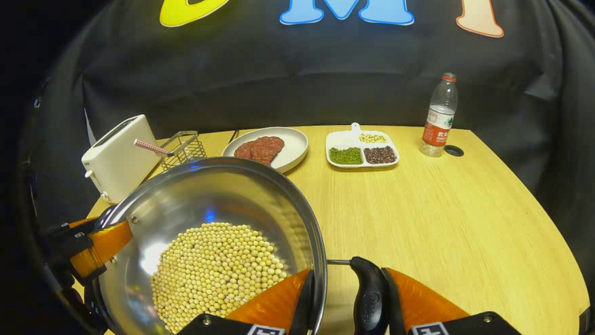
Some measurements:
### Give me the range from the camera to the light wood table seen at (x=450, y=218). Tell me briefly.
Somewhere near 11.2 inches.

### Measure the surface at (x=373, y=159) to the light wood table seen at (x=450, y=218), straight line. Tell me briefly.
Approximately 8.4 inches.

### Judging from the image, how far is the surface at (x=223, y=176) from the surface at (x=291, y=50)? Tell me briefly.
Best guess: 17.9 inches.

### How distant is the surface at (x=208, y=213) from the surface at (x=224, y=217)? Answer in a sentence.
That's roughly 1.0 inches.

